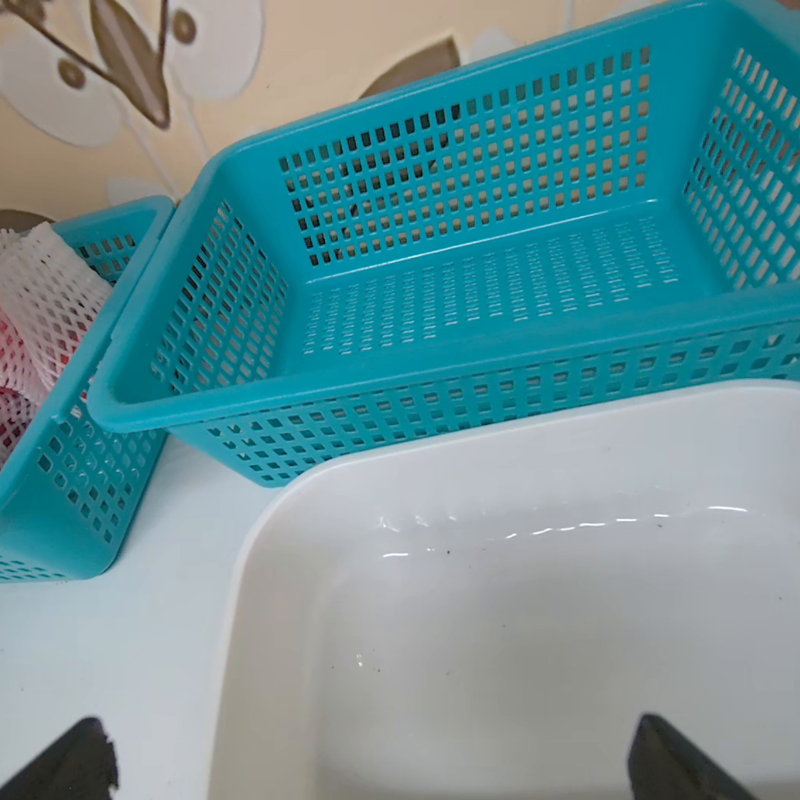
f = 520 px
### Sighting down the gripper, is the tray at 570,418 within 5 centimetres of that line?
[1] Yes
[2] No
2

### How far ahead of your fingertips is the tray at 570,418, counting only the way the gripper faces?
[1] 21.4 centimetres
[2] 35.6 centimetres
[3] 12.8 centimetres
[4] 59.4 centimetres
3

